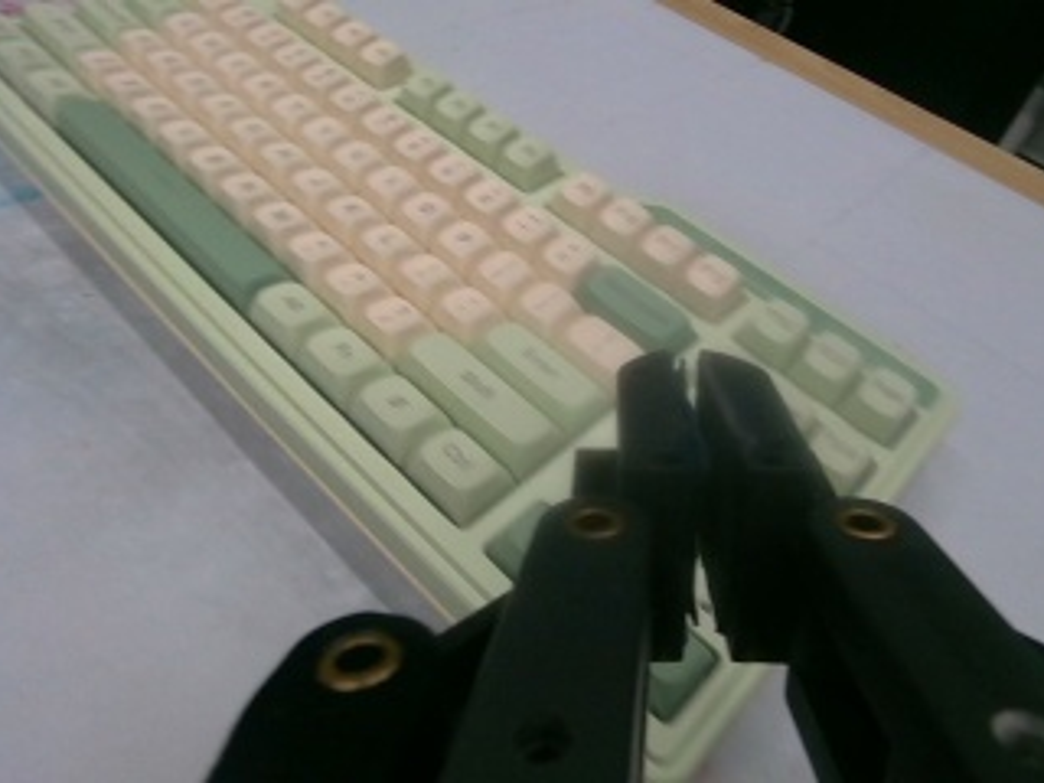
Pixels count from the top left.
Across, is the Ctrl key at [455, 471] bigger than 1.4 inches? Return a boolean.
=> false
The Ctrl key at [455, 471]: how long, in inches?
=> 0.9 inches
Which of the green space bar at [181, 210] and the Ctrl key at [455, 471] is the camera farther from?
=> the green space bar
